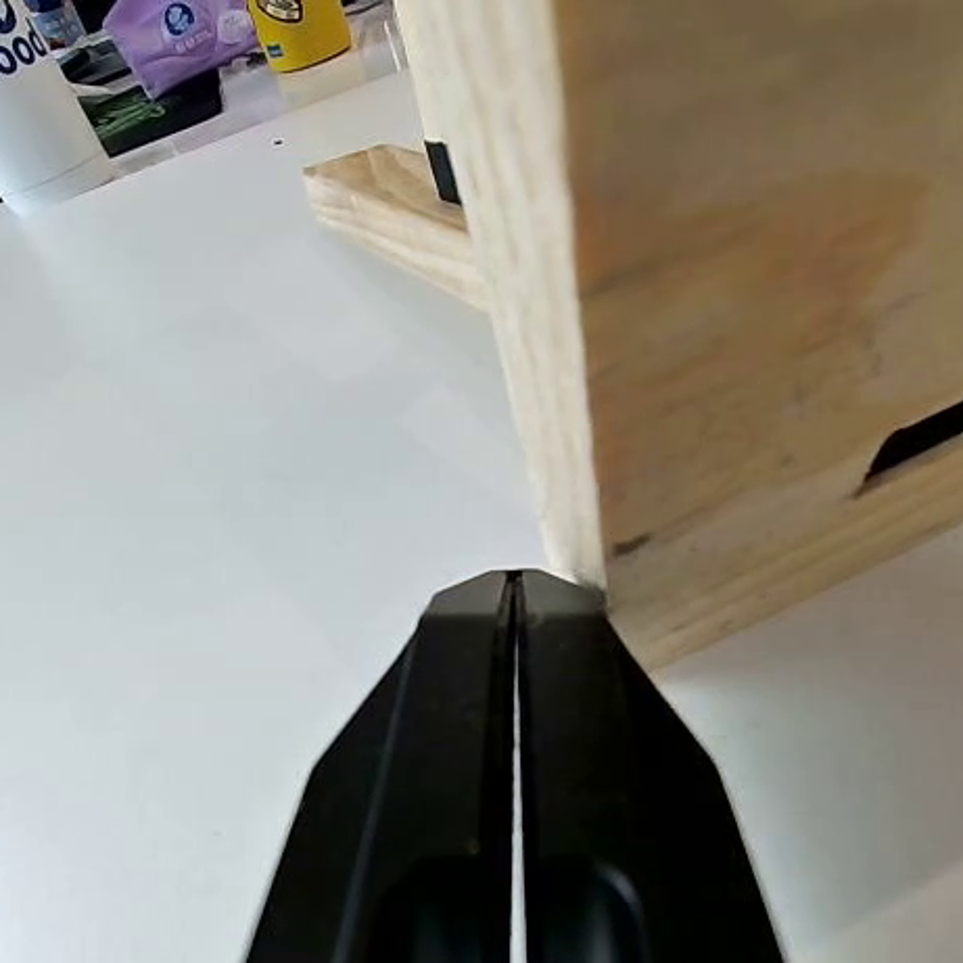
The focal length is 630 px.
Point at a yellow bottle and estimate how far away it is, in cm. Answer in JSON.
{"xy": [314, 40], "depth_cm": 48.1}
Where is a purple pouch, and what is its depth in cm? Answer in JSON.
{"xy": [170, 40], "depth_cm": 52.2}
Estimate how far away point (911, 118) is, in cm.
6.0
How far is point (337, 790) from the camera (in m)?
0.062
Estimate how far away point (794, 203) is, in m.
0.063
